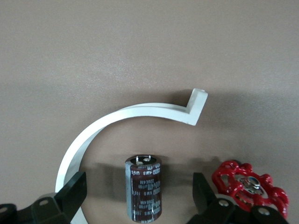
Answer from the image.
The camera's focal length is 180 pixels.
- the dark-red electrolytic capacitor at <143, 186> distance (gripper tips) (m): 0.03
